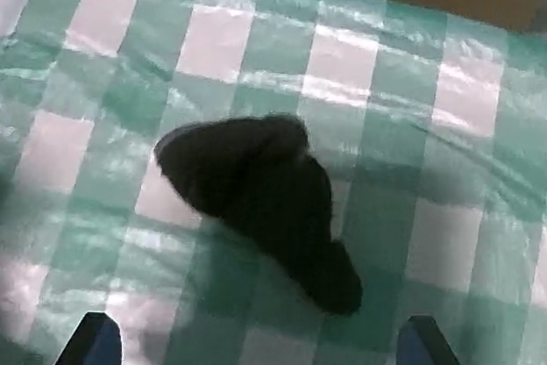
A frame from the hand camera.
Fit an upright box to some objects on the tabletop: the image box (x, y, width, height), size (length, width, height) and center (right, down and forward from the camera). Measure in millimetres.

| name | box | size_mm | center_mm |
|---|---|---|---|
| black sock | [155, 115, 207, 200] | [93, 48, 38] | [4, 8, 212] |

